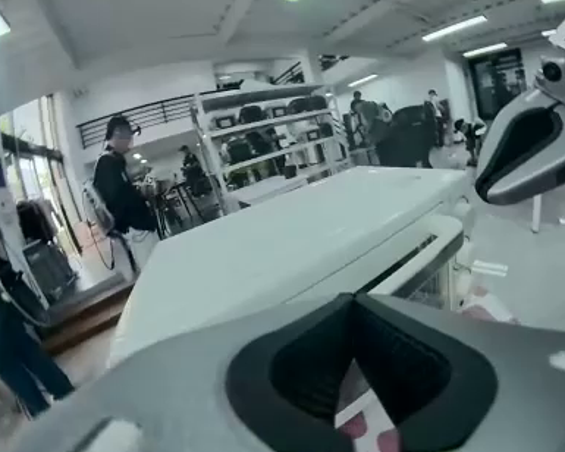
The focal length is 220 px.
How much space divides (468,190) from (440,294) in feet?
0.528

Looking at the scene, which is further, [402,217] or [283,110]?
[283,110]

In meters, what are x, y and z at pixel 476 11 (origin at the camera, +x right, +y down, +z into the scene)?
(2.816, -3.363, 1.548)

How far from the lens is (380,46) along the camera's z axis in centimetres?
316.4

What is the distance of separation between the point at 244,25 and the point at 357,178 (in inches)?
132.05

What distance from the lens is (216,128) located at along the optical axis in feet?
8.247

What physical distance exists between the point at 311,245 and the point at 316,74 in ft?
12.688

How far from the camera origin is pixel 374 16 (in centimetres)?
213.3

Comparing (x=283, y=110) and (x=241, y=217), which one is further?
(x=283, y=110)

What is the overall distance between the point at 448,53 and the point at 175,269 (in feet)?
17.387

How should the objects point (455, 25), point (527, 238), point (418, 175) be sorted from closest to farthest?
point (418, 175) < point (527, 238) < point (455, 25)

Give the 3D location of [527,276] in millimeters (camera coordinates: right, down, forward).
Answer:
(1360, 384, 797)

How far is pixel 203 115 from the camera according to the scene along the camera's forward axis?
7.589ft

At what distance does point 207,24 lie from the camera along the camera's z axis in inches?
87.17

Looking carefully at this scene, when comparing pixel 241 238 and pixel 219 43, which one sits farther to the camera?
pixel 219 43

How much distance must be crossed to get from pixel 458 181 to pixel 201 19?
3342 mm

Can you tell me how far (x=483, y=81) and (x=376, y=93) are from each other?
2.357 metres

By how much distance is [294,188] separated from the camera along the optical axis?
6.632 feet

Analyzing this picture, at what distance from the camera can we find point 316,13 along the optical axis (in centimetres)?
224.3

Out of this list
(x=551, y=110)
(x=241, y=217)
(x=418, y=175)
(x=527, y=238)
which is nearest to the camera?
(x=551, y=110)

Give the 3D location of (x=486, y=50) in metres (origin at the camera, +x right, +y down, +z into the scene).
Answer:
(3.878, -3.466, 2.284)

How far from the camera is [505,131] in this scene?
0.112m

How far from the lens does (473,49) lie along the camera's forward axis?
2.448 meters
